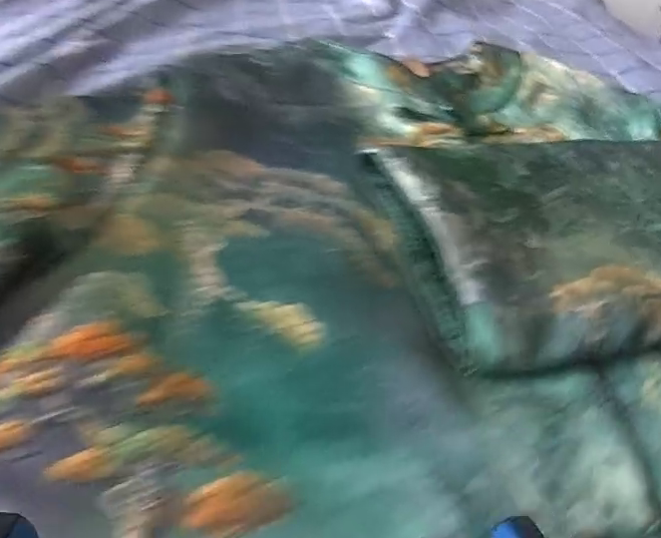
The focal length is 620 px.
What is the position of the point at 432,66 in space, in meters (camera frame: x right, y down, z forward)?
(0.089, -0.175, 0.506)

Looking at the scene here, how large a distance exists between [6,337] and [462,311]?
176 mm

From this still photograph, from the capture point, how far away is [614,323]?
23.9 cm

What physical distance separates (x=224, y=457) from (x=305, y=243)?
117 millimetres

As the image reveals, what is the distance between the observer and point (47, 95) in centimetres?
41.4

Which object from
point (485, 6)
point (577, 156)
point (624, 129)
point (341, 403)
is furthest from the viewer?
point (485, 6)

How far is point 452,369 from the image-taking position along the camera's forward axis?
0.750 ft

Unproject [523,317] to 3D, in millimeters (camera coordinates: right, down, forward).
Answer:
(77, 18, 234)

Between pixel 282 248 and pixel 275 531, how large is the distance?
0.134 meters

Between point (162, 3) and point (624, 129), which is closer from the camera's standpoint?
point (624, 129)

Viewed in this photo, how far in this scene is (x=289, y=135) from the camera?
1.159 ft

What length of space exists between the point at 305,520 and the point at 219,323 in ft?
0.282

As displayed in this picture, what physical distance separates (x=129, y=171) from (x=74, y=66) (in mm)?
233

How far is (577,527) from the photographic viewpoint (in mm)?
180

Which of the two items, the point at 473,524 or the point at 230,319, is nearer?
the point at 473,524

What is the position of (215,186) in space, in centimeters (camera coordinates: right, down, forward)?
(-5.6, -4.1, 29.9)

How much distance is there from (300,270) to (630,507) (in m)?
0.162

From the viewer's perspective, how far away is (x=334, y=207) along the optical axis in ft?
1.001

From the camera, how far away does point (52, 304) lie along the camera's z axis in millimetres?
219

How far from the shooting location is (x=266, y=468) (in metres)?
0.186

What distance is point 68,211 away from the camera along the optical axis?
0.250m

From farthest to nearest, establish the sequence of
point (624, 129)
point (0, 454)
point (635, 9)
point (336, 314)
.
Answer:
1. point (635, 9)
2. point (624, 129)
3. point (336, 314)
4. point (0, 454)
